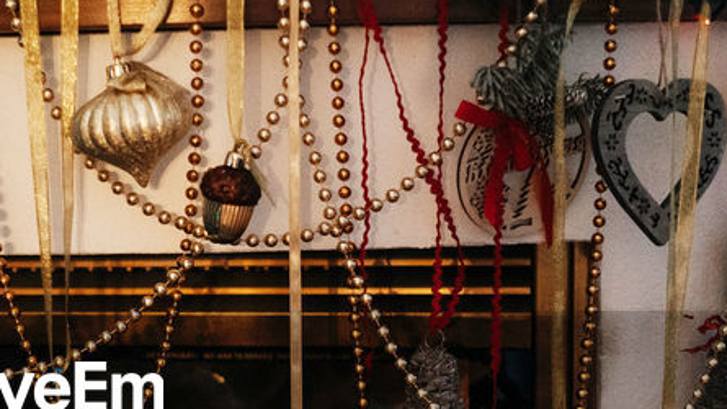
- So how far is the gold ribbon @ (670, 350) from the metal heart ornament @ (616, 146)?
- About 117 millimetres apart.
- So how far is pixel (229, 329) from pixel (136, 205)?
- About 100 millimetres apart.
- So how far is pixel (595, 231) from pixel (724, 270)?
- About 80 millimetres apart.
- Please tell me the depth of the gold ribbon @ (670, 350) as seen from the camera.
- It's roughly 961 millimetres from the lens.
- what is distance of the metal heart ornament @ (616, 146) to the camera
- The depth is 931 millimetres.
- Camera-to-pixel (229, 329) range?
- About 1049 millimetres.
